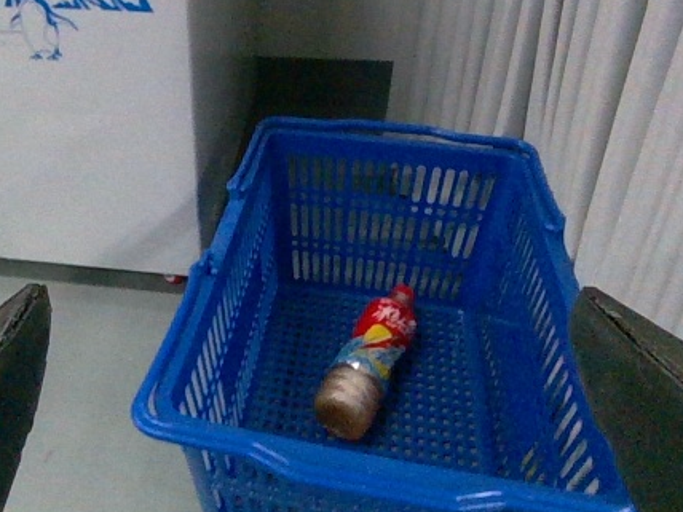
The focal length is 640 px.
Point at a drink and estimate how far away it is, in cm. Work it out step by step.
Pixel: (353, 389)
Edges: (344, 347), (389, 369)
Apparent span = sqrt((389 - 344)^2 + (369 - 347)^2) = 50 px
Actual span: about 5.2 cm
Depth = focal length * actual span / apparent span = 640 * 5.2 / 50 = 66.6 cm
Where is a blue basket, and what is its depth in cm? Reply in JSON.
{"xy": [484, 447], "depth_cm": 63.3}
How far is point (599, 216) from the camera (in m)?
0.611
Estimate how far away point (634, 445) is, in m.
0.085
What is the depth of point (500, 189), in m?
0.658
